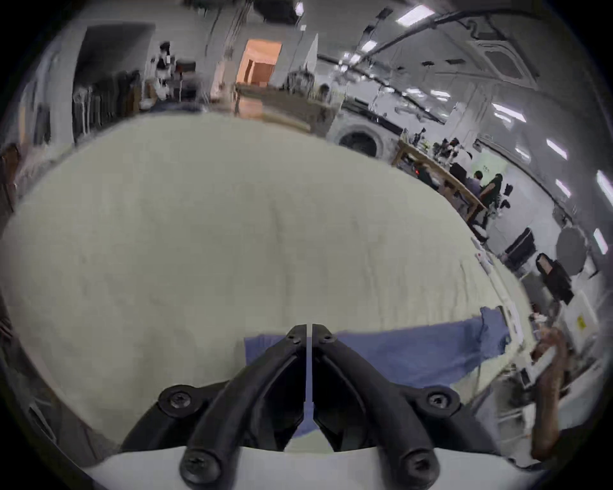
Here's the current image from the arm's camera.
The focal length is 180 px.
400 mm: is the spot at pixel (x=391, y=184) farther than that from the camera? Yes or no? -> yes
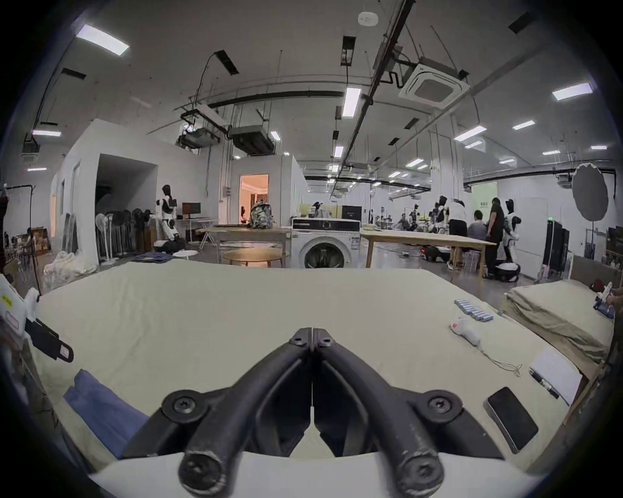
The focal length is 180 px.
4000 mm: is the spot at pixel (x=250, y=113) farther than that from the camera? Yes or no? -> yes
